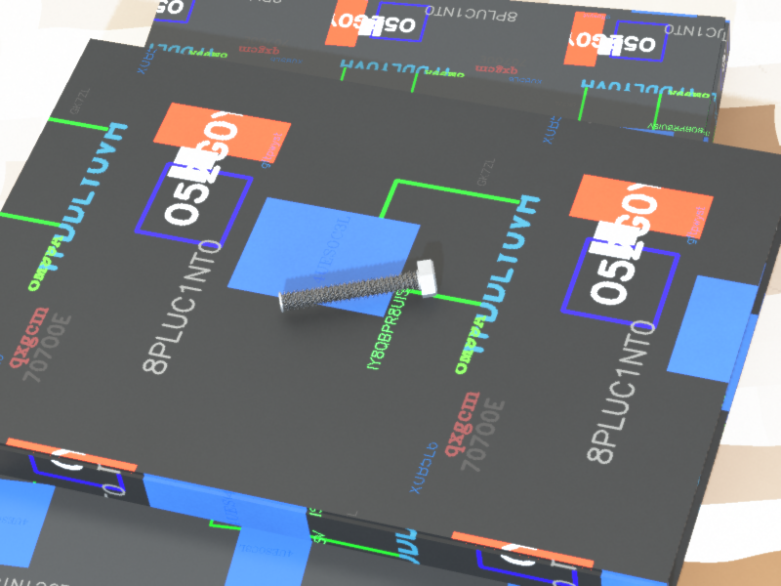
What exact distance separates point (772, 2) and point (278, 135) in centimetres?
13.7

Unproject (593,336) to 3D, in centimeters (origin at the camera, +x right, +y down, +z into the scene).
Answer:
(4.5, 1.0, 65.1)

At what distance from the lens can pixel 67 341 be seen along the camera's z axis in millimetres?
665

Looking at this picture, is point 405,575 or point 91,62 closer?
point 405,575

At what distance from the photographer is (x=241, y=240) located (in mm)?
679

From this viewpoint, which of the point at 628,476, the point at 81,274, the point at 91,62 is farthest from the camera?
the point at 91,62

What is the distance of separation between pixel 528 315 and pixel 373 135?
0.068m

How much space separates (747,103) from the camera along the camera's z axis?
2.368ft

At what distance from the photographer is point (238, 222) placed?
68.3 cm

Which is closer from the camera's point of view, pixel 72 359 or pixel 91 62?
pixel 72 359

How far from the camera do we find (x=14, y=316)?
67.1 cm

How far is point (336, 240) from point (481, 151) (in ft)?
0.139

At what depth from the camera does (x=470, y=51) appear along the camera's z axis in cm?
72.7

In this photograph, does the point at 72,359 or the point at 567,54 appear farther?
the point at 567,54

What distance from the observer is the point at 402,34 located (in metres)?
0.733

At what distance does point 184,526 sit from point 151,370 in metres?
0.038

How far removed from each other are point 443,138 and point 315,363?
0.072 metres

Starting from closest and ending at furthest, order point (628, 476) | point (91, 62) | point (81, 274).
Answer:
1. point (628, 476)
2. point (81, 274)
3. point (91, 62)

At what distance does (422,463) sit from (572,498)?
0.034 m

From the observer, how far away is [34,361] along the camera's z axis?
0.662 m

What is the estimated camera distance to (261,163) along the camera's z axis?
694mm

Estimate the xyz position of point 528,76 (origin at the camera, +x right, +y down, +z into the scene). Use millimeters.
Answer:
(34, -54, 719)

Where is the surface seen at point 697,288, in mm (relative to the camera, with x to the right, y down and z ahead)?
(69, -1, 657)
